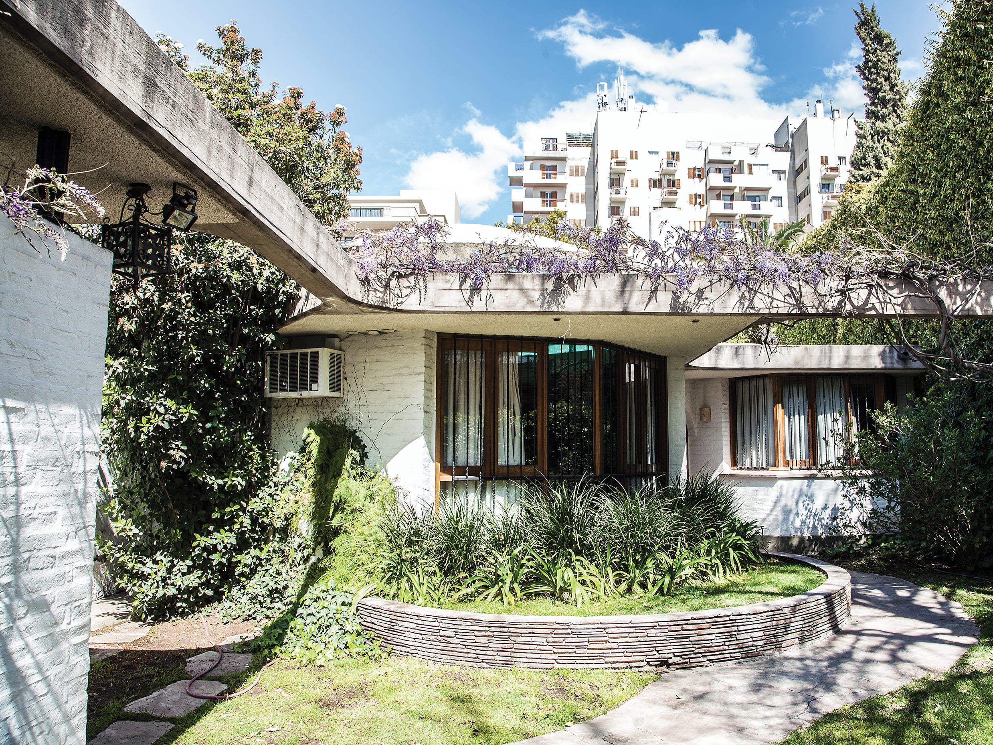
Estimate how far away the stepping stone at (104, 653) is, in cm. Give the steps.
Edge pixels: (89, 650), (124, 650)
Actual size ≈ 28.5 cm
Size in pixels = 124 - 89 = 35 px
Focal length ≈ 640 px
Distance = focal length · actual size / size in pixels = 640 · 28.5 / 35 = 521.1 cm
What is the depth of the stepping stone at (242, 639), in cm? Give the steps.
Edge pixels: (224, 651), (259, 630)
Actual size ≈ 34.2 cm
Size in pixels = √((259 - 224)² + (651 - 630)²) = 41 px
Distance = focal length · actual size / size in pixels = 640 · 34.2 / 41 = 533.9 cm
